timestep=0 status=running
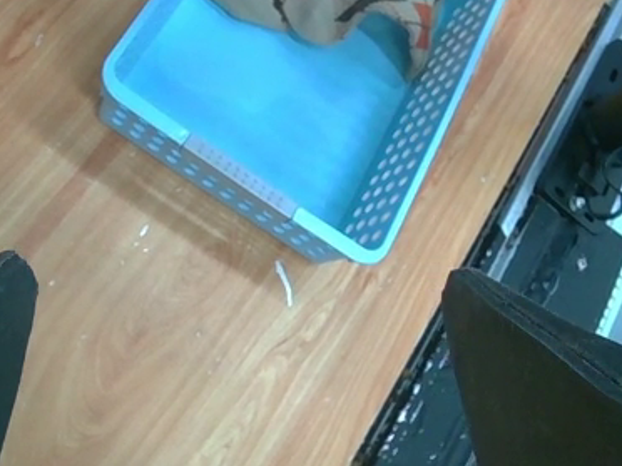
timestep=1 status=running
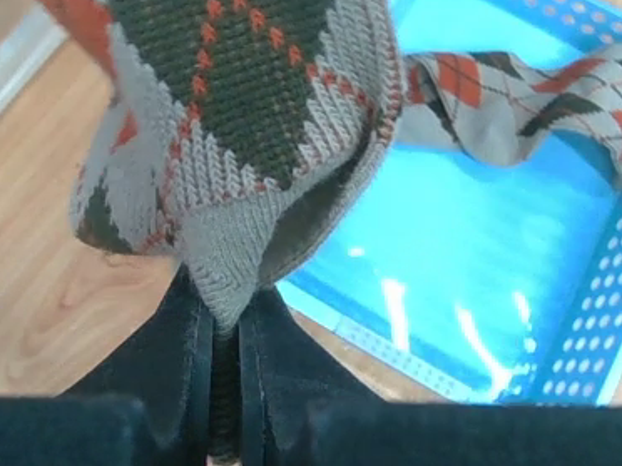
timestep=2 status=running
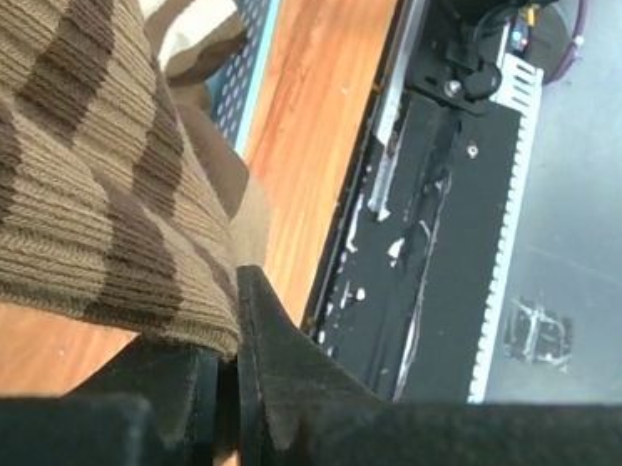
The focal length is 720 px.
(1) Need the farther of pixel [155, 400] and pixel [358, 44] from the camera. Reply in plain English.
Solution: I think pixel [358, 44].
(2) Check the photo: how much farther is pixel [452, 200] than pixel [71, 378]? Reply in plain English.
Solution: 129 mm farther.
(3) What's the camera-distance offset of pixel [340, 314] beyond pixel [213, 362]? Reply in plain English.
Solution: Roughly 411 mm farther from the camera.
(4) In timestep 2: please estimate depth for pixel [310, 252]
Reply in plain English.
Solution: 505 mm.
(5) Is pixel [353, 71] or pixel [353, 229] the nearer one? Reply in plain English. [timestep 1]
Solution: Pixel [353, 71] is closest.
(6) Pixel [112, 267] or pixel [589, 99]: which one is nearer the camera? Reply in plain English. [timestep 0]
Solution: Closer: pixel [112, 267]
